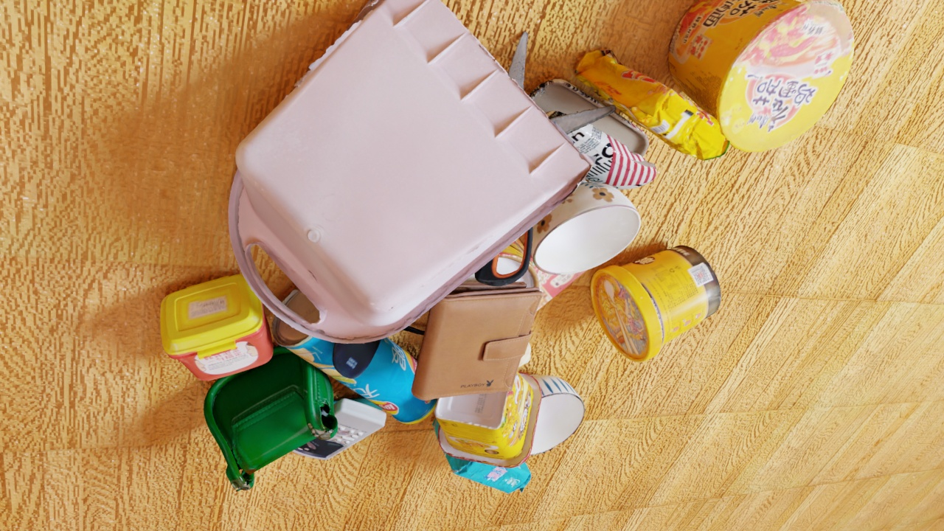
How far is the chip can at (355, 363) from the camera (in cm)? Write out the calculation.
Edges: (273, 319), (427, 417)
Physical size parallel to the image plane ≈ 19.5 cm
Size in the image = √((427 - 273)² + (417 - 319)²) = 183 px
Focal length ≈ 680 px
Distance from the camera = focal length × physical size / size in the image = 680 × 19.5 / 183 = 72.5 cm
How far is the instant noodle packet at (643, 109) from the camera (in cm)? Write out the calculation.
Edges: (582, 57), (725, 152)
Physical size parallel to the image plane ≈ 15.7 cm
Size in the image = √((725 - 582)² + (152 - 57)²) = 172 px
Distance from the camera = focal length × physical size / size in the image = 680 × 15.7 / 172 = 62.1 cm
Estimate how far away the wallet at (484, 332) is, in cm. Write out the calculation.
Edges: (414, 395), (536, 283)
Physical size parallel to the image plane ≈ 15.7 cm
Size in the image = √((536 - 414)² + (395 - 283)²) = 166 px
Distance from the camera = focal length × physical size / size in the image = 680 × 15.7 / 166 = 64.3 cm
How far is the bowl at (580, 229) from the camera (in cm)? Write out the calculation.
Edges: (534, 228), (640, 228)
Physical size parallel to the image plane ≈ 10.7 cm
Size in the image = 640 - 534 = 106 px
Distance from the camera = focal length × physical size / size in the image = 680 × 10.7 / 106 = 68.6 cm
